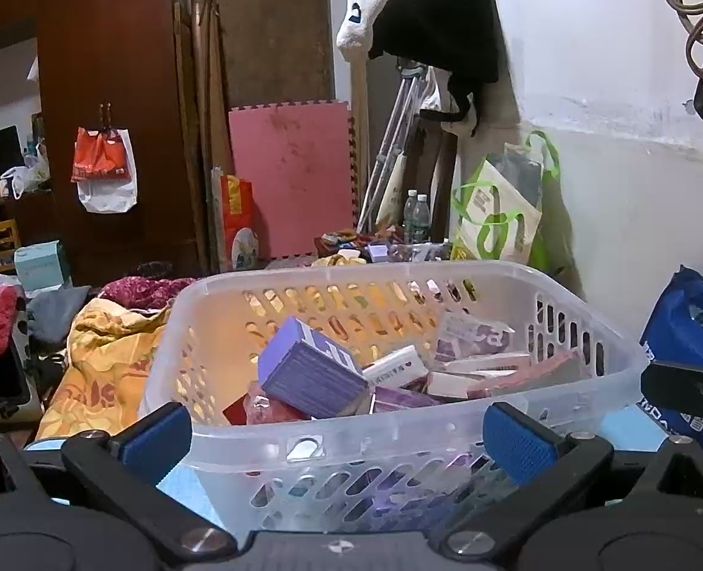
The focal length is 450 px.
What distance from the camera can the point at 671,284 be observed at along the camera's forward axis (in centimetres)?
61.8

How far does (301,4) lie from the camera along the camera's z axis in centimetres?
237.7

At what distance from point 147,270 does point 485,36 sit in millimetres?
1924

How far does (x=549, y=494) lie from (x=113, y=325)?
1167 mm

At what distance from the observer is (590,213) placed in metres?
0.92

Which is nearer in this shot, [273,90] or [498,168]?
[498,168]

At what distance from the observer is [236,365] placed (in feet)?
1.13

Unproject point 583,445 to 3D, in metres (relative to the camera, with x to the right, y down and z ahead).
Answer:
(0.052, 0.035, 0.087)

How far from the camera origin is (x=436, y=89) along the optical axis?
4.405ft

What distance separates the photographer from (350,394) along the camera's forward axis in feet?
0.89

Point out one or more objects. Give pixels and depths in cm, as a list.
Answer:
- yellow cloth (105, 358): 94.4 cm
- purple box (311, 370): 26.3 cm
- pink foam mat (290, 176): 265.7 cm
- wardrobe (112, 74): 186.9 cm
- translucent white plastic basket (567, 389): 20.3 cm

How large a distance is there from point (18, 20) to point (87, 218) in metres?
1.23

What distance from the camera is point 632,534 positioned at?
53 millimetres

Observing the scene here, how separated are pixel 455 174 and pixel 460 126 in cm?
22.8

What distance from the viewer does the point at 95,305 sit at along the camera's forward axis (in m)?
1.15

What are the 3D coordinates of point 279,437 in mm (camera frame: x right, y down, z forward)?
(-30, 63, 179)

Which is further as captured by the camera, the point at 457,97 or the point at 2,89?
the point at 2,89

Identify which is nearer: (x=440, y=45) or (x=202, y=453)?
(x=202, y=453)
